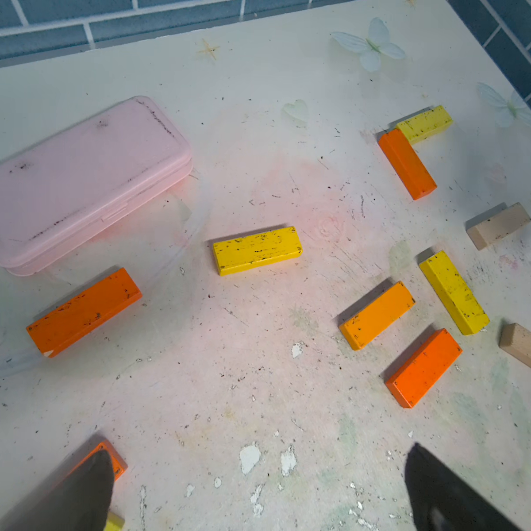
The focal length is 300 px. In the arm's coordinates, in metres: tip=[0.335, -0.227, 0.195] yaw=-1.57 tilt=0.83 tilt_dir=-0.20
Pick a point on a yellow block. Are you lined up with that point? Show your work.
Yellow block: pixel (440, 271)
Where the gripper would land if lowered vertically: (216, 415)
Gap right in the image ~ 0.243 m
Gap up in the image ~ 0.137 m
Image right, in the arm's axes = (cos(yaw), sin(yaw)) = (cos(-1.57), sin(-1.57)) = (0.001, -1.000)
Image up, in the arm's axes = (-sin(yaw), cos(yaw)) = (1.000, 0.001)
Move = gap right * image right + gap up * image up = 0.243 * (0.001, -1.000) + 0.137 * (1.000, 0.001) = (0.137, -0.243) m
Goal = tip + move = (0.335, -0.227) + (0.137, -0.243) = (0.472, -0.470) m
Length of the move = sqrt(0.137**2 + (-0.243)**2) = 0.279 m
Lined up (within 0.02 m)? 0.279 >= 0.02, so no
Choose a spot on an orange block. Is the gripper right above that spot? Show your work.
Orange block: pixel (63, 327)
Where the gripper would land if lowered vertically: (216, 415)
Gap right in the image ~ -0.131 m
Gap up in the image ~ 0.066 m
Image right, in the arm's axes = (cos(yaw), sin(yaw)) = (cos(-1.57), sin(-1.57)) = (0.001, -1.000)
Image up, in the arm's axes = (-sin(yaw), cos(yaw)) = (1.000, 0.001)
Move = gap right * image right + gap up * image up = -0.131 * (0.001, -1.000) + 0.066 * (1.000, 0.001) = (0.066, 0.131) m
Goal = tip + move = (0.335, -0.227) + (0.066, 0.131) = (0.401, -0.096) m
Length of the move = sqrt(0.066**2 + 0.131**2) = 0.147 m
Lined up (within 0.02 m)? 0.147 >= 0.02, so no
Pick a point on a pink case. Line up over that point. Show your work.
Pink case: pixel (33, 207)
Where the gripper would land if lowered vertically: (216, 415)
Gap right in the image ~ -0.165 m
Gap up in the image ~ 0.158 m
Image right, in the arm's axes = (cos(yaw), sin(yaw)) = (cos(-1.57), sin(-1.57)) = (0.001, -1.000)
Image up, in the arm's axes = (-sin(yaw), cos(yaw)) = (1.000, 0.001)
Move = gap right * image right + gap up * image up = -0.165 * (0.001, -1.000) + 0.158 * (1.000, 0.001) = (0.158, 0.165) m
Goal = tip + move = (0.335, -0.227) + (0.158, 0.165) = (0.493, -0.062) m
Length of the move = sqrt(0.158**2 + 0.165**2) = 0.228 m
Lined up before moving (within 0.02 m)? 0.228 >= 0.02, so no
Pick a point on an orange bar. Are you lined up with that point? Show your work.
Orange bar: pixel (411, 170)
Where the gripper would land if lowered vertically: (216, 415)
Gap right in the image ~ 0.224 m
Gap up in the image ~ 0.258 m
Image right, in the arm's axes = (cos(yaw), sin(yaw)) = (cos(-1.57), sin(-1.57)) = (0.001, -1.000)
Image up, in the arm's axes = (-sin(yaw), cos(yaw)) = (1.000, 0.001)
Move = gap right * image right + gap up * image up = 0.224 * (0.001, -1.000) + 0.258 * (1.000, 0.001) = (0.258, -0.224) m
Goal = tip + move = (0.335, -0.227) + (0.258, -0.224) = (0.593, -0.451) m
Length of the move = sqrt(0.258**2 + (-0.224)**2) = 0.342 m
Lined up (within 0.02 m)? 0.342 >= 0.02, so no
